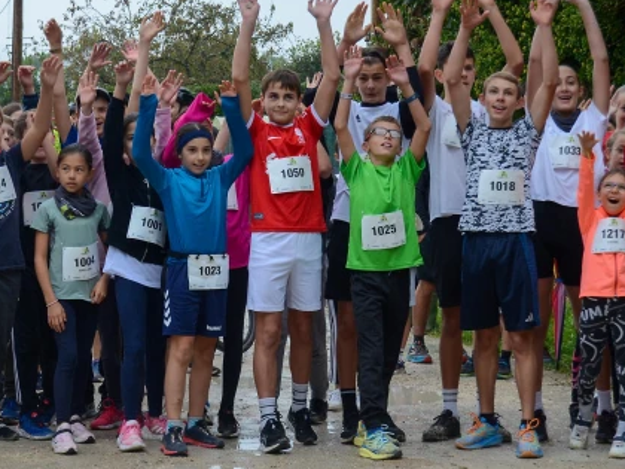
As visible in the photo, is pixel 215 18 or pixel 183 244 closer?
pixel 183 244

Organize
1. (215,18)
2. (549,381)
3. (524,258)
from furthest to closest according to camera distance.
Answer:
(215,18) → (549,381) → (524,258)

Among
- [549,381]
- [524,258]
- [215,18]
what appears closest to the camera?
[524,258]

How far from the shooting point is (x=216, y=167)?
23.8ft

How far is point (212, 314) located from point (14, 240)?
47.5 inches

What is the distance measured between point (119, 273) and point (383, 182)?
5.05 ft

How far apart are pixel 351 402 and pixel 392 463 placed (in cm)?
80

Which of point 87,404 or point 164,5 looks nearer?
point 87,404

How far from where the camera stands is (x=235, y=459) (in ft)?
22.6

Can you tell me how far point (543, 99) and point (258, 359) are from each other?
6.96ft

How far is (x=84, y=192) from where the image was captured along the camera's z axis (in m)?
7.56

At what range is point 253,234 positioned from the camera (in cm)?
718

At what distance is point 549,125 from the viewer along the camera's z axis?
7949 mm

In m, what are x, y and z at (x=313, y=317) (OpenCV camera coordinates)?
(0.00, 0.50, 7.76)

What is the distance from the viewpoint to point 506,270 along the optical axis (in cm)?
701

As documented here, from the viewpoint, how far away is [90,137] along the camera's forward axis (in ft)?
25.5

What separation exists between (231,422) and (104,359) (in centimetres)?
87

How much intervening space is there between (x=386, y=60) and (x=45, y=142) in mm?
2074

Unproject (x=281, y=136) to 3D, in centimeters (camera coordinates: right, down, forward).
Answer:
(-17, -55, 730)

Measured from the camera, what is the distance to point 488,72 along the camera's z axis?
1383 cm

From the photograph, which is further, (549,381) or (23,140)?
(549,381)

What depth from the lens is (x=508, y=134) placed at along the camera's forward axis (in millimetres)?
7106

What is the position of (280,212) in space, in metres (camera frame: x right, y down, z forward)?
(-0.18, -0.12, 7.15)
